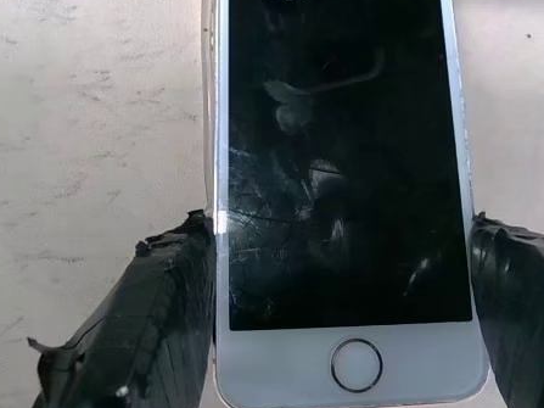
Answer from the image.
Q1. I want to know how far the white smartphone at column 337, row 150 is from the camera. Round it. Tell me briefly.
A1. The white smartphone at column 337, row 150 sits about 10 cm away.

Q2. What's the distance from my viewpoint to the point at column 225, row 65? Round it. Tell me briefly.
A2. Around 10 cm.

Q3. Along the viewing direction, how far away is the point at column 87, row 175? Round it. Tell me briefly.
A3. Estimated at 11 cm.

Q4. Quick one: the point at column 506, row 270 or the point at column 12, row 107, which is farther out from the camera? Tell me briefly.
A4. My answer is the point at column 12, row 107.

Q5. Which lies at a shorter distance from the camera: the point at column 386, row 324 or the point at column 123, row 305? Tell me briefly.
A5. Should be the point at column 123, row 305.

Q6. Give me the range from the camera to the point at column 76, row 252. Round it. Tell me briefly.
A6. Depth: 11 cm.

Q7. Give me the direct distance from the white smartphone at column 337, row 150 to the point at column 225, row 65. Round it. Tell me briefly.
A7. About 3 cm apart.

Q8. How far is the point at column 386, row 324 located from the point at column 87, row 175? Round it. Tell me briefly.
A8. Around 7 cm.

